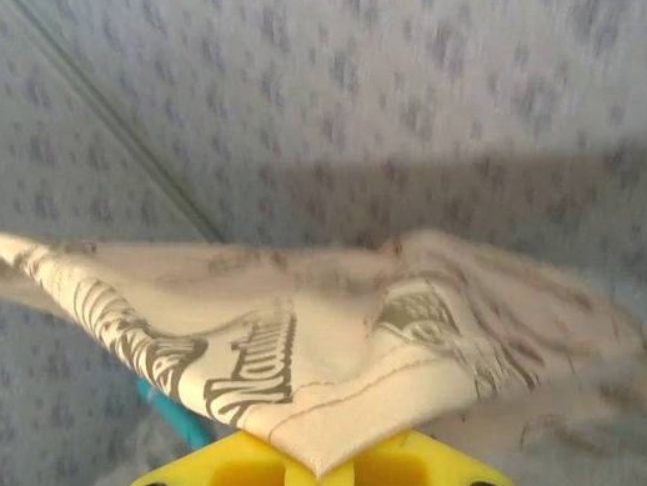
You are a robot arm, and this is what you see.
point x=216, y=40/point x=217, y=170 farther from lens: Point x=217, y=170
3D dist point x=573, y=225 to point x=241, y=441: 49.0 centimeters
point x=241, y=441 observed depth: 7.5 centimeters
camera depth of point x=573, y=225: 48.7 centimeters
more remote of point x=104, y=395 and point x=622, y=105: Point x=104, y=395
point x=131, y=96 depth: 75.7 centimeters
range point x=622, y=105 to point x=104, y=395: 85.5 centimeters
point-to-point distance point x=217, y=170–point x=131, y=96: 17.4 centimeters
